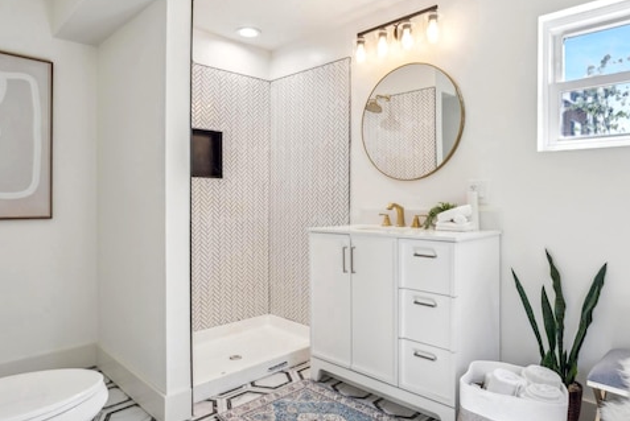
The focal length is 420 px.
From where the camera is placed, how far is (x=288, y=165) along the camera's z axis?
3371 millimetres

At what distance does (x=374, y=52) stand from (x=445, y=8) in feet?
1.71

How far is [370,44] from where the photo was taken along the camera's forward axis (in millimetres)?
2766

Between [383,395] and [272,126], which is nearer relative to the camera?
[383,395]

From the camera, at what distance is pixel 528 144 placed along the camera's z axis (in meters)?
2.09

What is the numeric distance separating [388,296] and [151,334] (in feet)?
4.05

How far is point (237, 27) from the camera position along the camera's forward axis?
3.02 metres

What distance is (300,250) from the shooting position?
3282 mm

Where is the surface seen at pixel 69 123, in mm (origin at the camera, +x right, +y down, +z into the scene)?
(-1572, -559, 2658)

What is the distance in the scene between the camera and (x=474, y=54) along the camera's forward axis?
227 cm

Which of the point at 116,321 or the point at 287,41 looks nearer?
the point at 116,321

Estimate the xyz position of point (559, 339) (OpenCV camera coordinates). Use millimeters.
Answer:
(1090, 576, 1886)

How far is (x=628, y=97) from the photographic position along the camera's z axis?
1905mm

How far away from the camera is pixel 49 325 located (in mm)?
2613

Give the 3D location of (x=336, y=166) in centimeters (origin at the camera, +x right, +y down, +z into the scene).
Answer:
(15, -32, 303)

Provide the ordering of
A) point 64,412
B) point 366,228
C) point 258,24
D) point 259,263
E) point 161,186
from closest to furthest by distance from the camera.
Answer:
point 64,412 → point 161,186 → point 366,228 → point 258,24 → point 259,263

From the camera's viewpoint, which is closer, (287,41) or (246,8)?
(246,8)

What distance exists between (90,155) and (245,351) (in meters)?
1.71

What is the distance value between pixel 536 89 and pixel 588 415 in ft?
5.10

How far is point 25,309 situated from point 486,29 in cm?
310

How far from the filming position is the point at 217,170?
10.2 ft

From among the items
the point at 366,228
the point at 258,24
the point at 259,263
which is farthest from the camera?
the point at 259,263

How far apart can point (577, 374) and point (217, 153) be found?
2562mm
